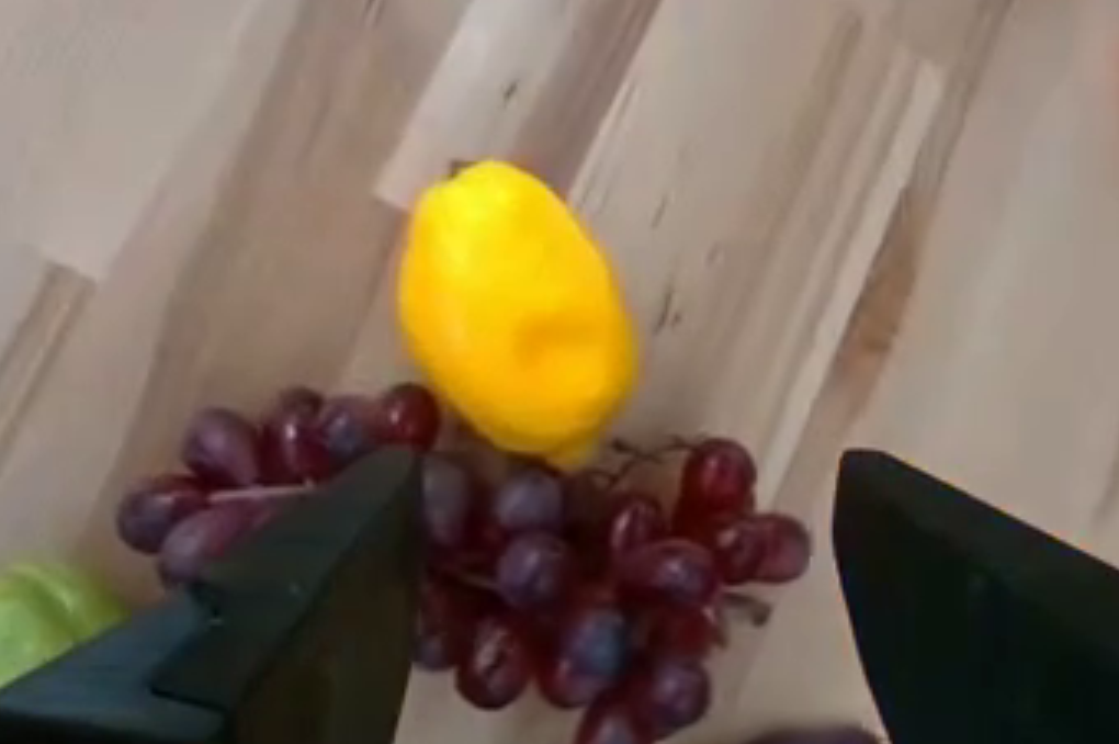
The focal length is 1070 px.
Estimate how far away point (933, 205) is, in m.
0.308
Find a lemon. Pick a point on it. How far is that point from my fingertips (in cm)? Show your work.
Where the fingertips would meet: at (651, 502), depth ≈ 11.0 cm
Lemon: at (518, 307), depth ≈ 22.3 cm
Forward = object depth − fingertip depth = 22.3 − 11.0 = 11.3 cm
Right of the fingertips ≈ -1.7 cm
Down from the fingertips ≈ -2.1 cm
Total distance = √(forward² + right² + down²) = √(11.3² + (-1.7)² + (-2.1)²) = 11.6 cm
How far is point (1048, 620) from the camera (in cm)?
6.9
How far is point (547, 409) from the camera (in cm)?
22.9
